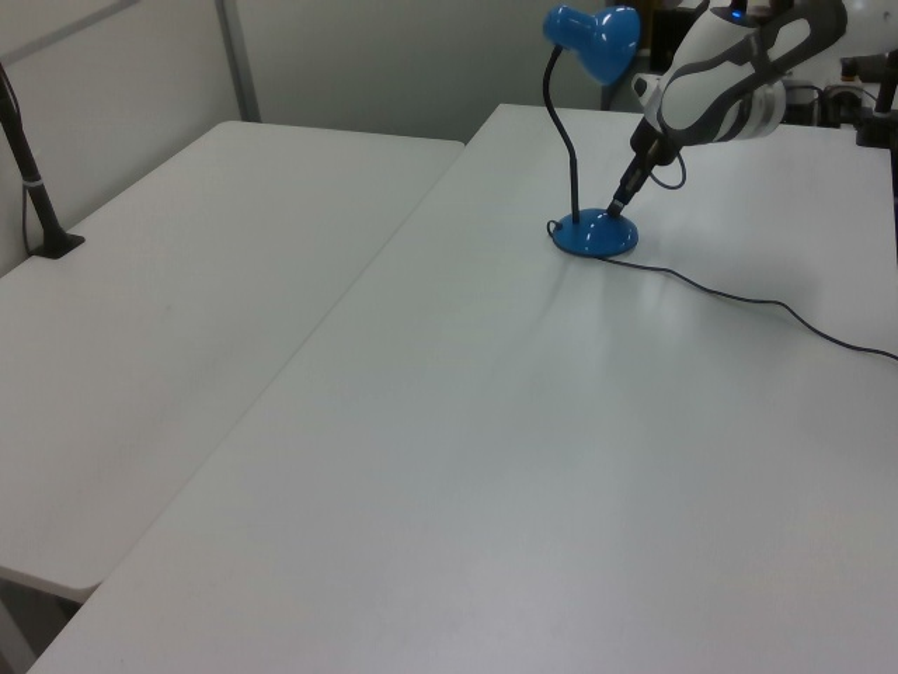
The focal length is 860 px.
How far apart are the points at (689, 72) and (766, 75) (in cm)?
10.6
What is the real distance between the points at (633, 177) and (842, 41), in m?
0.386
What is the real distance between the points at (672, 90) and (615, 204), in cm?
29.8
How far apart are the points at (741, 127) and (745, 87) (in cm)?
9.0
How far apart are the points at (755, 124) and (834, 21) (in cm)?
19.1
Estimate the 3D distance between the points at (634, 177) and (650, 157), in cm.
3.8
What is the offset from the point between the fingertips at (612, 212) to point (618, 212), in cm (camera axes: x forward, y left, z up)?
-1.2, -0.7, -0.2
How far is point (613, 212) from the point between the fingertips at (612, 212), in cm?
1.7
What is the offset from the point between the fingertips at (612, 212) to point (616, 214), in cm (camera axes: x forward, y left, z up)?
-1.8, -0.3, -0.5
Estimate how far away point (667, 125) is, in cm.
111.3
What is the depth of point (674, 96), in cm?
108.8
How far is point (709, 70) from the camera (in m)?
1.056
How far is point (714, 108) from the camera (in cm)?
105.9
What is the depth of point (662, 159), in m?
1.274
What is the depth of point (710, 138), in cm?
109.9
